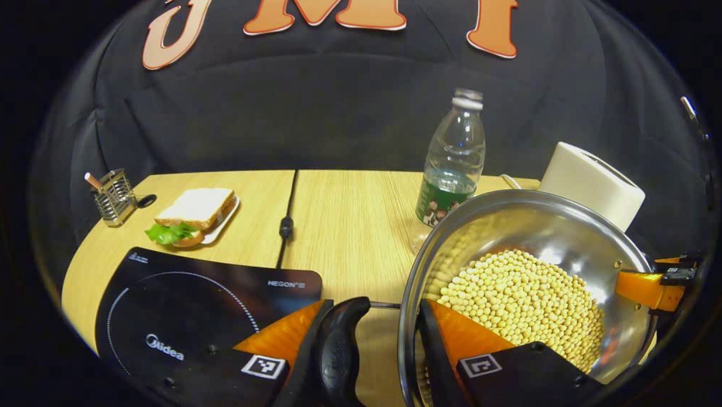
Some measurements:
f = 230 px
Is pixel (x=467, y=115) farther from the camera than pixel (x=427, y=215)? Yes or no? No
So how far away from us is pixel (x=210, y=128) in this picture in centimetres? Approximately 45.5 cm
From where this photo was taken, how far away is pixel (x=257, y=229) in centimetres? Approximately 32.2 cm
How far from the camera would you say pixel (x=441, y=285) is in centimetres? Approximately 17.1 cm
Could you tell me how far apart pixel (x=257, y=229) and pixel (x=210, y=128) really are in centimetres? Approximately 36.6 cm
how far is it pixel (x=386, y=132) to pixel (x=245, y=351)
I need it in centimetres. Approximately 49.6 cm
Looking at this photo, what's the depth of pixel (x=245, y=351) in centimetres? Approximately 7.1 cm
